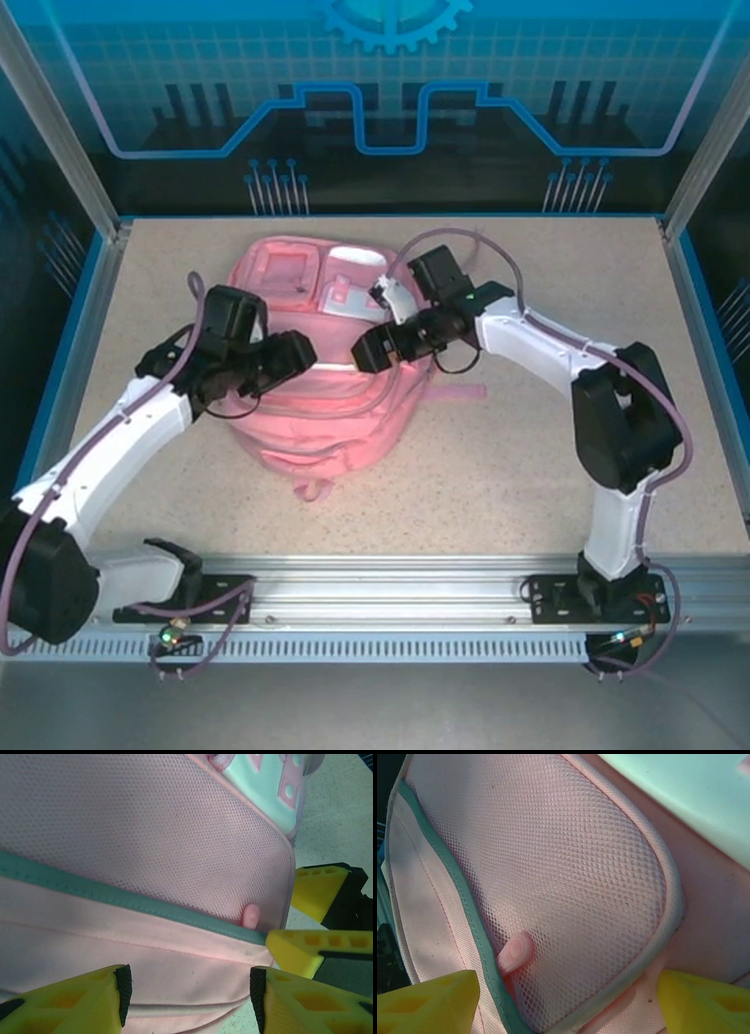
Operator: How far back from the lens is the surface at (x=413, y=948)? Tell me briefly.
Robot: Roughly 0.149 m.
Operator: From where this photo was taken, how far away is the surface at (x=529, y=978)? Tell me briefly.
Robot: Roughly 0.098 m from the viewpoint.
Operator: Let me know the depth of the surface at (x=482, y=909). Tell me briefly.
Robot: 0.116 m.
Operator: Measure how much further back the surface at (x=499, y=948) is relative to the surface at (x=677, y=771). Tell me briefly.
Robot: Roughly 0.028 m.
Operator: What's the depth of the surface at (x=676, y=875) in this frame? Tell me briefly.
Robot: 0.078 m, roughly.
